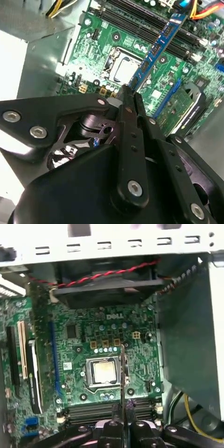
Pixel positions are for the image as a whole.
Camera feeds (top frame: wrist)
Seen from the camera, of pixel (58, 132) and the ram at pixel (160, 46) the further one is the ram at pixel (160, 46).
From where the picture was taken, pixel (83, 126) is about 11.3cm away.
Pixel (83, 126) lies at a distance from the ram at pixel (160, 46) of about 10.3cm.
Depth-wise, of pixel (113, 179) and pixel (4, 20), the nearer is pixel (113, 179).
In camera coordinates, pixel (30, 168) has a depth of 7.1cm.
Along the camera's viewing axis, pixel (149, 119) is 13.5cm out.
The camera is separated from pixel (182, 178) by 8.0cm.
